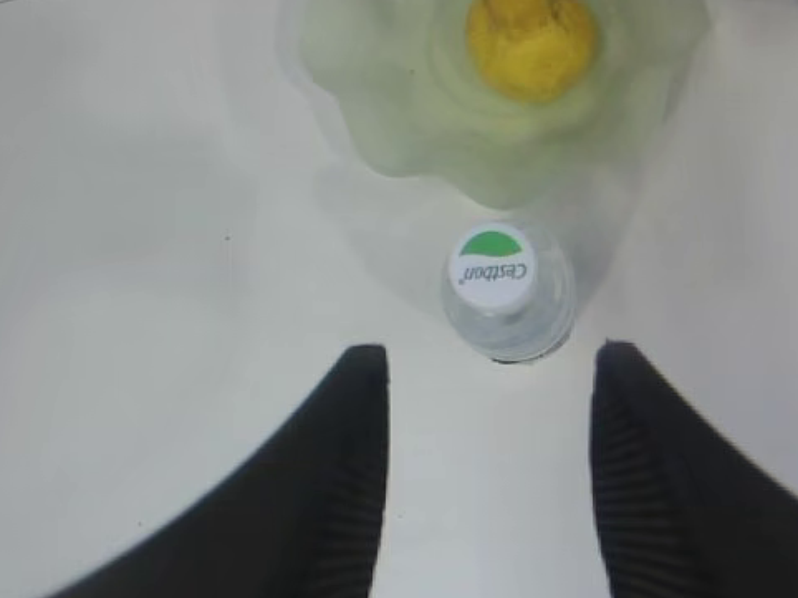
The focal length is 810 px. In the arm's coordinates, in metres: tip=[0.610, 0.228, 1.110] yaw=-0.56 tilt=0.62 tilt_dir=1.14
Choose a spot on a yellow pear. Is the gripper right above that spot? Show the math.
Yellow pear: pixel (528, 32)
Where the gripper would land: (534, 399)
Error right in the picture ≈ 0.001 m
Error up in the picture ≈ 0.183 m
Picture right, in the arm's axes = (cos(yaw), sin(yaw)) = (cos(-0.56), sin(-0.56)) = (0.847, -0.531)
Picture up, in the arm's axes = (-sin(yaw), cos(yaw)) = (0.531, 0.847)
Move = error right × picture right + error up × picture up = 0.001 × (0.847, -0.531) + 0.183 × (0.531, 0.847) = (0.098, 0.154) m
Target = tip + move = (0.610, 0.228) + (0.098, 0.154) = (0.708, 0.382) m
Length of the move = √(0.098² + 0.154²) = 0.183 m
Lined up (within 0.02 m)? 0.183 ≥ 0.02, so no
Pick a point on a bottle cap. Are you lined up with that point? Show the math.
Bottle cap: pixel (492, 269)
Where the gripper would land: (534, 399)
Error right in the picture ≈ -0.010 m
Error up in the picture ≈ 0.043 m
Picture right, in the arm's axes = (cos(yaw), sin(yaw)) = (cos(-0.56), sin(-0.56)) = (0.847, -0.531)
Picture up, in the arm's axes = (-sin(yaw), cos(yaw)) = (0.531, 0.847)
Move = error right × picture right + error up × picture up = -0.010 × (0.847, -0.531) + 0.043 × (0.531, 0.847) = (0.014, 0.042) m
Target = tip + move = (0.610, 0.228) + (0.014, 0.042) = (0.624, 0.270) m
Length of the move = √(0.014² + 0.042²) = 0.044 m
Lined up (within 0.02 m)? 0.044 ≥ 0.02, so no
